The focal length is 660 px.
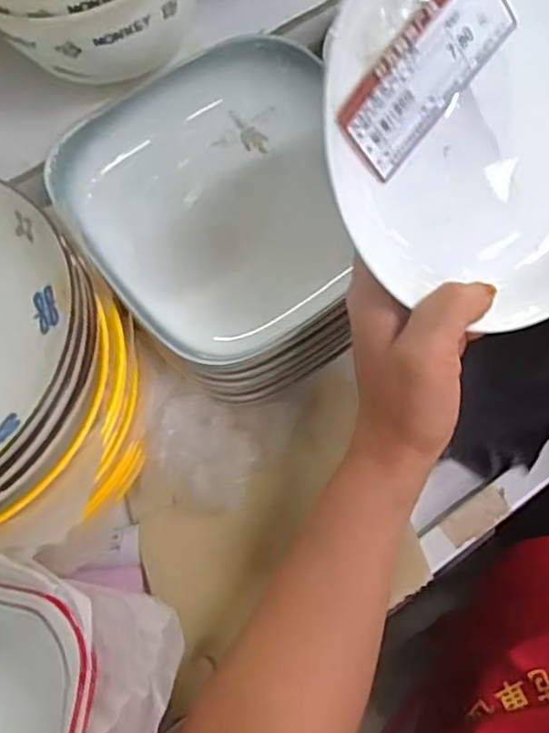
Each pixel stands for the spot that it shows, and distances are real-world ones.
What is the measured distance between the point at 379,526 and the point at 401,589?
76 mm

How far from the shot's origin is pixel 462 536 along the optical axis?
365 mm

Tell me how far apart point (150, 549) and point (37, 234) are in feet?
0.606

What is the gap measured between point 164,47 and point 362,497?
29.6cm

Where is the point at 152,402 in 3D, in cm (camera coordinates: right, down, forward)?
(-6.4, 2.1, 38.1)

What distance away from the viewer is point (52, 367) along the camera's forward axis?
13.73 inches

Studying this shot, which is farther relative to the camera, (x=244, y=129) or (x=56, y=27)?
(x=244, y=129)

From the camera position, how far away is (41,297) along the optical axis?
36.2 centimetres

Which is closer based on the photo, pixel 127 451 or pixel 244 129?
pixel 127 451

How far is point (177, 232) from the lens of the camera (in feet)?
1.342

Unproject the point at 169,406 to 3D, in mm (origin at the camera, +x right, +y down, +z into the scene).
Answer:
(-56, 23, 388)

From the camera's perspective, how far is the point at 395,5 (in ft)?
0.867

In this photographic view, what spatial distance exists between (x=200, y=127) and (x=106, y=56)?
0.061m

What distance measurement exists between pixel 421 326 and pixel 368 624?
147 mm

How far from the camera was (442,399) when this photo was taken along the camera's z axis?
10.98 inches

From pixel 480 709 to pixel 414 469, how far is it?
0.835 ft

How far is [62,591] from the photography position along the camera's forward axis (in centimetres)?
30.0

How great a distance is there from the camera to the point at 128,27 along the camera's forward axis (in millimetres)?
376

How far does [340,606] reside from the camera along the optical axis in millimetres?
306

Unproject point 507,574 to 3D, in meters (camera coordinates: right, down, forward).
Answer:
(0.184, 0.163, 0.491)
